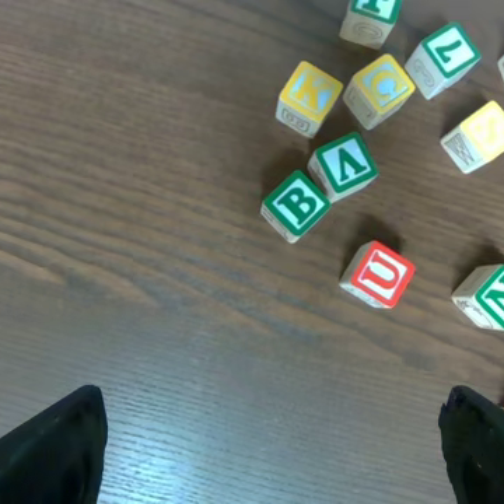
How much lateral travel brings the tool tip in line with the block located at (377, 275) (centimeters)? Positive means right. 6.3
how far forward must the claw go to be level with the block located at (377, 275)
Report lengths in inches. 6.4
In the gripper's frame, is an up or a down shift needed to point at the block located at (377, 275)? down
